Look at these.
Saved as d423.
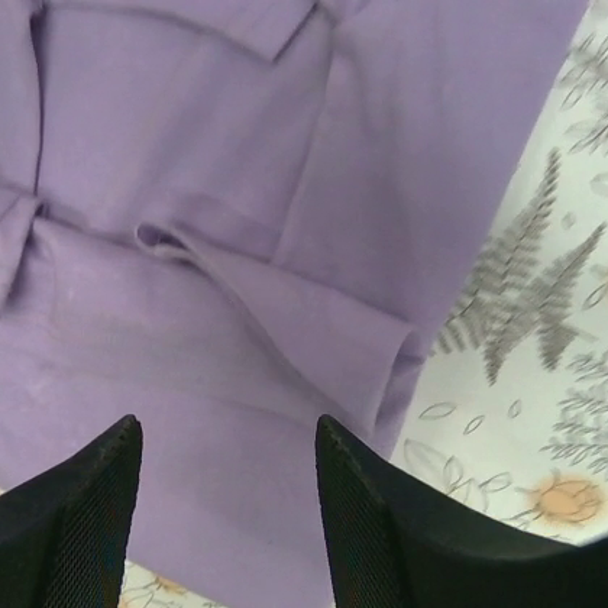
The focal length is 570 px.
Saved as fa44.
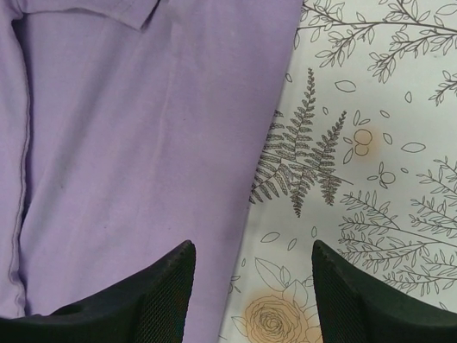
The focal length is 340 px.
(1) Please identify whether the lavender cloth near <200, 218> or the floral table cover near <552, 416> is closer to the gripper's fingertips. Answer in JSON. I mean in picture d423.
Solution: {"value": "lavender cloth"}
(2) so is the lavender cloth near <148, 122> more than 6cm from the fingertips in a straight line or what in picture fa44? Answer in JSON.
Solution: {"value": true}
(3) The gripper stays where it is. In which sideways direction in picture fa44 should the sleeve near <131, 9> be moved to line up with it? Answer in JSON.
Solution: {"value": "right"}
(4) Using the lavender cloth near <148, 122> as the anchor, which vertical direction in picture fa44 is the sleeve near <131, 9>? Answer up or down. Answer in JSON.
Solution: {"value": "up"}
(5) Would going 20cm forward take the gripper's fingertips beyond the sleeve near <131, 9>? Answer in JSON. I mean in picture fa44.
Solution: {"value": true}
